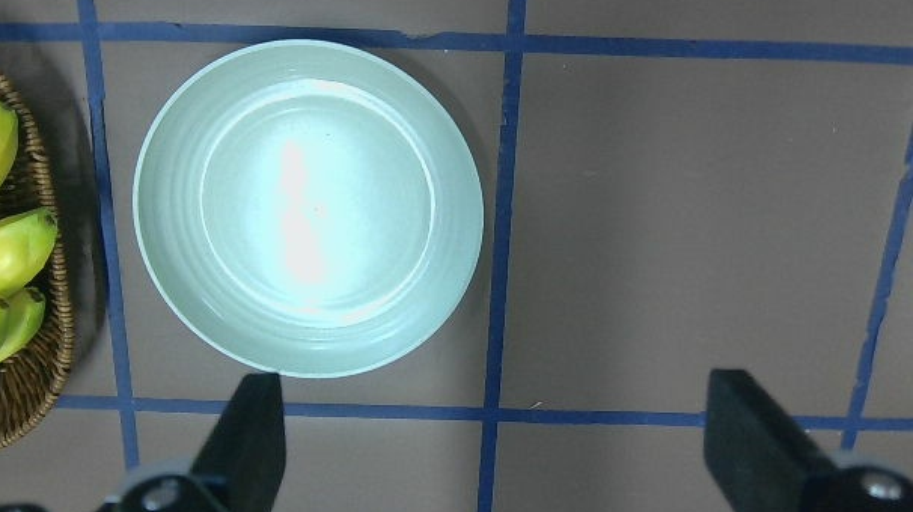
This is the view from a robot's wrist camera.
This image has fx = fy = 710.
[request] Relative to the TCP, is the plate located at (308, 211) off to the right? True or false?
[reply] False
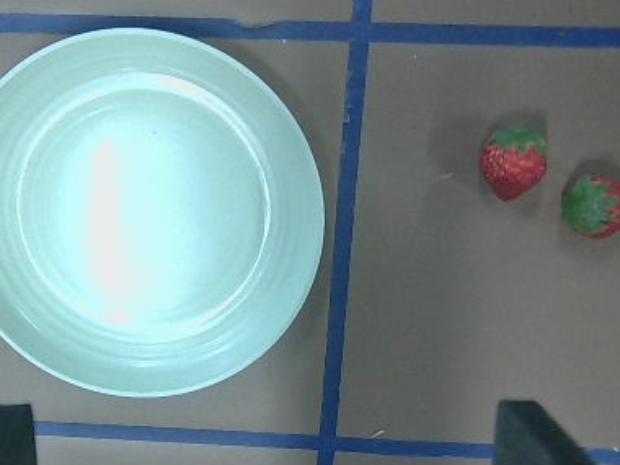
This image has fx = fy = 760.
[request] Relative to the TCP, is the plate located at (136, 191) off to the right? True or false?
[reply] False
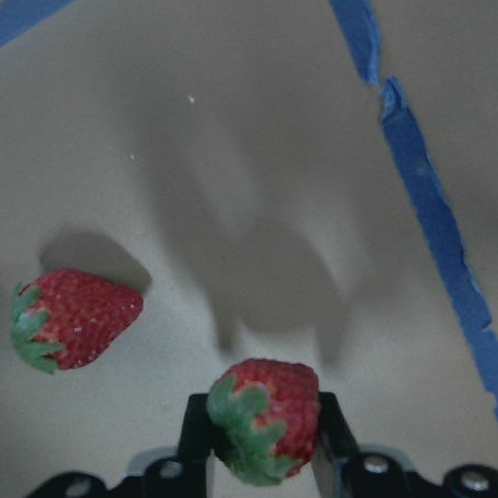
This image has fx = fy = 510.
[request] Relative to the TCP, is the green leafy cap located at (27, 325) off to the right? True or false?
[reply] False
